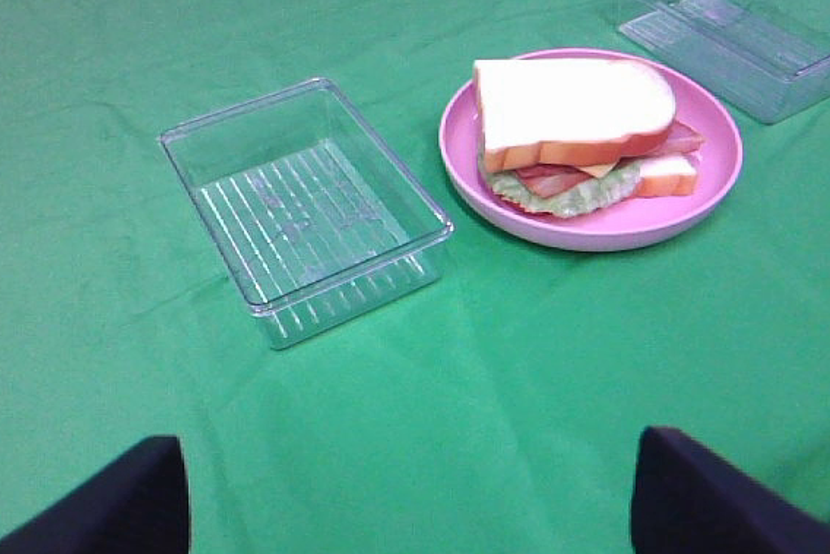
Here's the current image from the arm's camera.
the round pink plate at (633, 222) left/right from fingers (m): right 0.159
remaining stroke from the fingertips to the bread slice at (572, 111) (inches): 15.8
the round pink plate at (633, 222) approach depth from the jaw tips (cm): 37.2
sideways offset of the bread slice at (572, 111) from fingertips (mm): right 118
